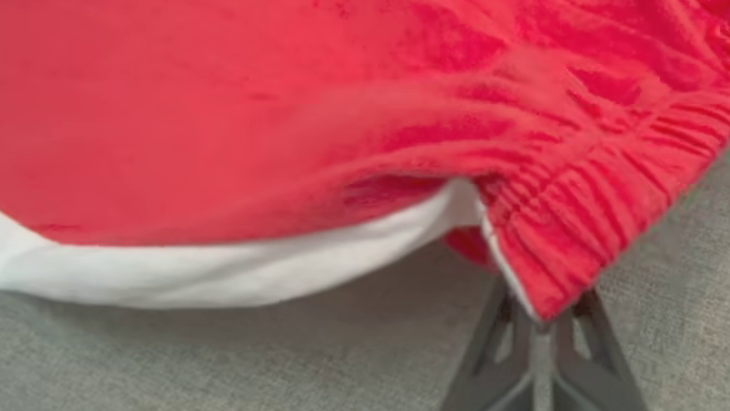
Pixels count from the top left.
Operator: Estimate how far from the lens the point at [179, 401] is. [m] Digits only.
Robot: 0.17
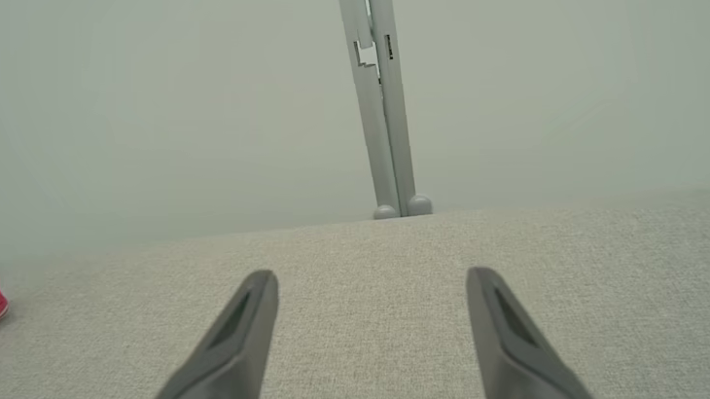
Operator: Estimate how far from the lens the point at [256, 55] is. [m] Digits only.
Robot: 0.72
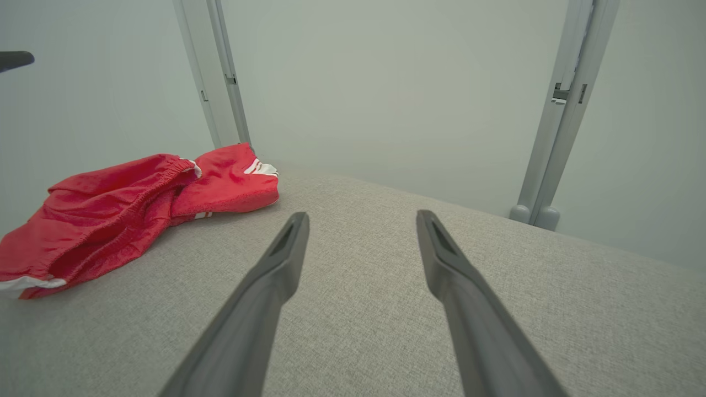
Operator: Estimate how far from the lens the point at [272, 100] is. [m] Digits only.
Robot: 0.87
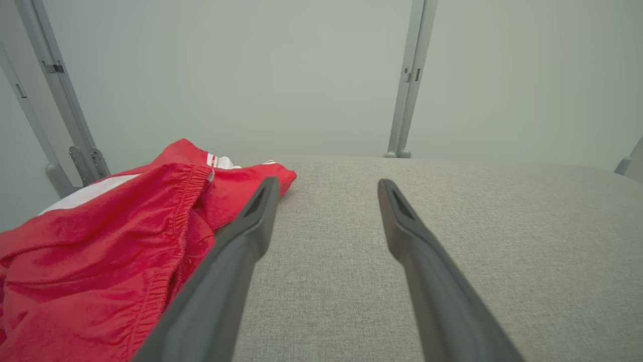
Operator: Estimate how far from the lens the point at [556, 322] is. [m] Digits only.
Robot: 0.20
